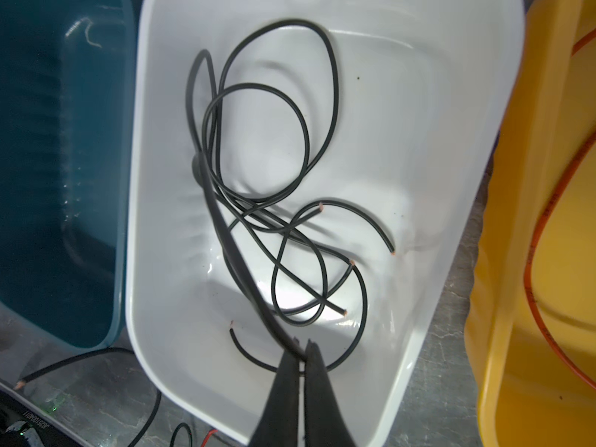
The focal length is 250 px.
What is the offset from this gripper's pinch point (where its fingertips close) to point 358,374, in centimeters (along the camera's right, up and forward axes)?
(3.9, -4.3, 6.8)

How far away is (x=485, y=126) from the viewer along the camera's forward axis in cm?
8.7

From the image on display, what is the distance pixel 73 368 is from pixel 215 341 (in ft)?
0.815

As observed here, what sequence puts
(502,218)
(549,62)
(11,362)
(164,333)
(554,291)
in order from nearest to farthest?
(549,62) < (502,218) < (554,291) < (164,333) < (11,362)

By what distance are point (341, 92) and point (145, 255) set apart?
156 mm

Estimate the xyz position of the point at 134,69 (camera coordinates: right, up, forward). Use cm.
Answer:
(-8.4, 7.5, 12.7)

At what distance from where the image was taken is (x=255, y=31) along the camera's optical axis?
0.515 ft

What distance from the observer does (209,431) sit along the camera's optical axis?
0.258 m

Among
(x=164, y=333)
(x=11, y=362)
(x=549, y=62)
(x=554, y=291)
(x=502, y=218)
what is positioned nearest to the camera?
(x=549, y=62)

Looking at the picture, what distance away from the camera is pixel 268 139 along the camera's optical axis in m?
0.177

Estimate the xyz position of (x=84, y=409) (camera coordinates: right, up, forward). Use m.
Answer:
(-0.264, -0.215, 0.320)

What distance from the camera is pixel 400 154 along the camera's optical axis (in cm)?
15.3

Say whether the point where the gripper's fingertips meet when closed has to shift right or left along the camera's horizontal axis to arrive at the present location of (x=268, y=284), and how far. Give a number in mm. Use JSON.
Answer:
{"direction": "left", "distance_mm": 23}

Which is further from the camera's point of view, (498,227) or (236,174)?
(236,174)

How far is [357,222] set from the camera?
0.170 meters

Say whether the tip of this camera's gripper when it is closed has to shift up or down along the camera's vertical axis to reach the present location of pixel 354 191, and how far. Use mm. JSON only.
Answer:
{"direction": "up", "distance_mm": 67}

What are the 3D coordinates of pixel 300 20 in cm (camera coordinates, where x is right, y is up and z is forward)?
(0.1, 11.6, 14.8)

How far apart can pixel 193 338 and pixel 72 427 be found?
1.008 feet

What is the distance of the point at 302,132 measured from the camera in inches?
6.64

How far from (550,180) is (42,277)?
388 millimetres

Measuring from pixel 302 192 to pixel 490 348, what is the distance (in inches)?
4.94

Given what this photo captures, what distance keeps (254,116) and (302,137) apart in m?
0.038

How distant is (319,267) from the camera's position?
184 millimetres

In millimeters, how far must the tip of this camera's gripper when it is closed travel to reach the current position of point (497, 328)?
78

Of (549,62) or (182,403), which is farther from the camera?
(182,403)

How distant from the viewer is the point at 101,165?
0.231 m
